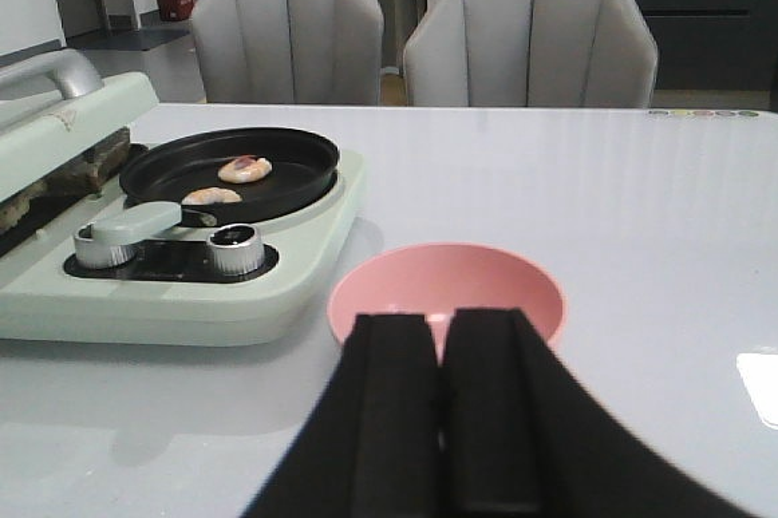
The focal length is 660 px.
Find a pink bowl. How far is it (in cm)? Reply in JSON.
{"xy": [449, 292], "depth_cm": 42.3}
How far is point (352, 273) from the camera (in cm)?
38.7
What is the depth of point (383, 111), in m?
0.90
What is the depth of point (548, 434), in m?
0.08
